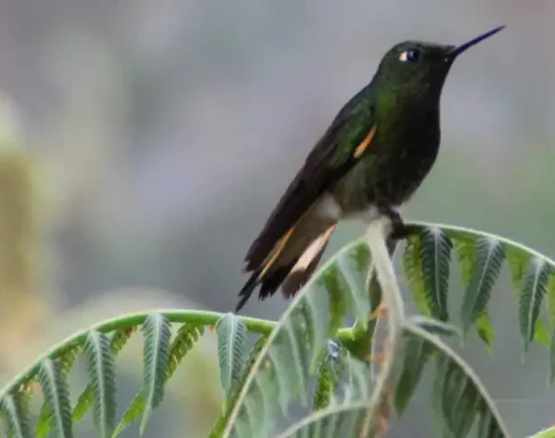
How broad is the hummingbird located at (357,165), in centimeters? Approximately 3.2 cm
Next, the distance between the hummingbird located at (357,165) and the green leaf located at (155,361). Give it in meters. Approximately 0.098 m
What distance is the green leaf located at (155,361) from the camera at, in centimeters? Approximately 29.7 cm
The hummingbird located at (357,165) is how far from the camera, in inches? Approximately 14.2 in
